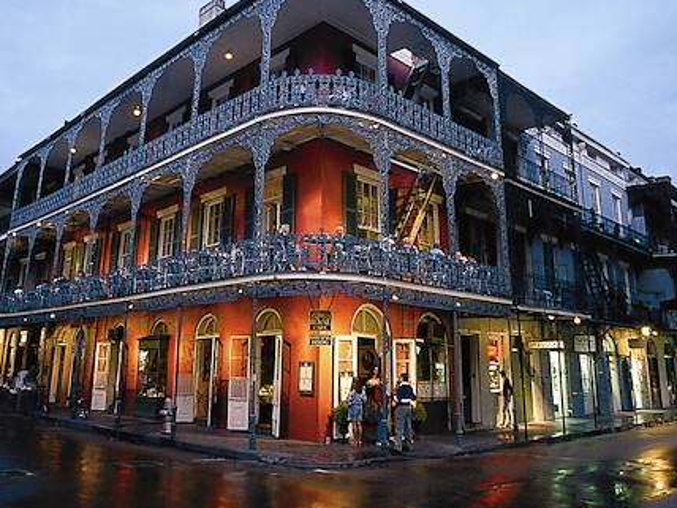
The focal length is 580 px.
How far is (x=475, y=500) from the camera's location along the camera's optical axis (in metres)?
8.96

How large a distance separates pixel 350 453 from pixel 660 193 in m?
26.3

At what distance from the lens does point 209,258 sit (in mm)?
16088

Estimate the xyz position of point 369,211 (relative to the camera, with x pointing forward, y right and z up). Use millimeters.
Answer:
(17326, 930, 1335)

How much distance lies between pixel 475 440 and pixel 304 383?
491cm

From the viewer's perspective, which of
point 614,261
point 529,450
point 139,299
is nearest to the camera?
point 529,450

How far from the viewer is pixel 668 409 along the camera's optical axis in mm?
28641

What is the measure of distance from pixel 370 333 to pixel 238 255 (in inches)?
170

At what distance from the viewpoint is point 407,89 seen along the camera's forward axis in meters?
19.3

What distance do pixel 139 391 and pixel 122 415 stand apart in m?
1.13

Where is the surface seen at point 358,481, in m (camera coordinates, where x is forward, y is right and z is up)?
(10.47, 0.34, -3.93)

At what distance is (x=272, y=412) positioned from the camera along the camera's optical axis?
53.7 feet

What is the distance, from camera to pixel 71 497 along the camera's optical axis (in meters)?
8.47

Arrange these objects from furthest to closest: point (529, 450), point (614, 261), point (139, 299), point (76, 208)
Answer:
point (614, 261)
point (76, 208)
point (139, 299)
point (529, 450)

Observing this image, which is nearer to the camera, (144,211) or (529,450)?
(529,450)

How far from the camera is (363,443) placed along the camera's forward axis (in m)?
14.9

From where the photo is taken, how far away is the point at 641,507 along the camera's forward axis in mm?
8820

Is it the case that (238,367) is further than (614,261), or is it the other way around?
(614,261)

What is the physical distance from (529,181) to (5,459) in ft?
60.5

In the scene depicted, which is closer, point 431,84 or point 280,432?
point 280,432

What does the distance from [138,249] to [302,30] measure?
449 inches

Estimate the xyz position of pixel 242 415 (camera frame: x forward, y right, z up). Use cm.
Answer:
(1709, -277, -459)

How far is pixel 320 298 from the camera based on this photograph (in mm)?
15669
